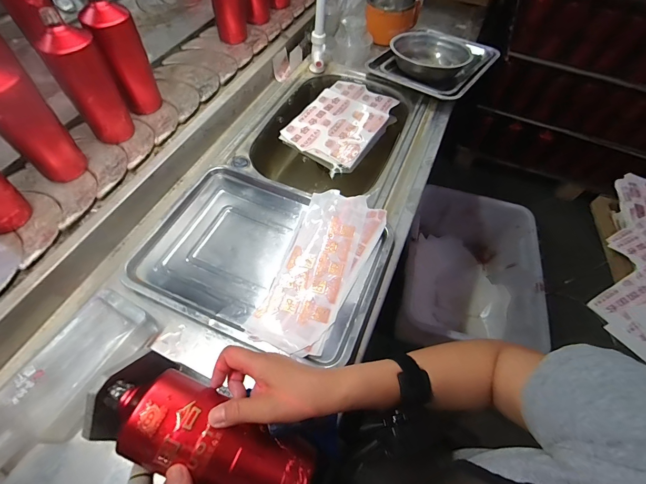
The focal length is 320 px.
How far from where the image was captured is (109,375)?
321 mm

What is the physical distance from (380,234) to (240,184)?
279mm

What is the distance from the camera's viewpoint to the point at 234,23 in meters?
0.81

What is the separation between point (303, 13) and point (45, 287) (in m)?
0.96

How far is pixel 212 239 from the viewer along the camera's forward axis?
0.56 meters

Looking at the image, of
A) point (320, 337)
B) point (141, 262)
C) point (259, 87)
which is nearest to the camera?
point (320, 337)

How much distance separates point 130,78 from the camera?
62.2cm

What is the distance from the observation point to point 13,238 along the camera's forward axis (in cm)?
51.0

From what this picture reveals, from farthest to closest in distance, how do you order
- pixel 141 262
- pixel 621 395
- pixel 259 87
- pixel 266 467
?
pixel 259 87 → pixel 141 262 → pixel 266 467 → pixel 621 395

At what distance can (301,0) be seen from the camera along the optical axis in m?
1.00

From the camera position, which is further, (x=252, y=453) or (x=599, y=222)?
(x=599, y=222)

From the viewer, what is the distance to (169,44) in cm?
80.4

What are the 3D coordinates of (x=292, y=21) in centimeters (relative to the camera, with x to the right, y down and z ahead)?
(-8.8, -63.4, 92.1)

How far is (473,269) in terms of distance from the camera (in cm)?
130.4

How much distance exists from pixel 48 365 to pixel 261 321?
0.867 ft

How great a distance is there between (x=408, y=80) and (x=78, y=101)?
683 mm

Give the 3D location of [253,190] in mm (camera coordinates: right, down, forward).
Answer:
(-131, -97, 607)

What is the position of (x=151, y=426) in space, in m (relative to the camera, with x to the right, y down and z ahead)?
(-0.154, 0.165, 0.287)

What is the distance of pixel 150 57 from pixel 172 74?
0.08m

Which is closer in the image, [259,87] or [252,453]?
[252,453]

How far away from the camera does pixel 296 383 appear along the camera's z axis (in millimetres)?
309

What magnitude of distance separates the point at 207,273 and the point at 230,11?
2.219 ft

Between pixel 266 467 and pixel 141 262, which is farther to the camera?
pixel 141 262
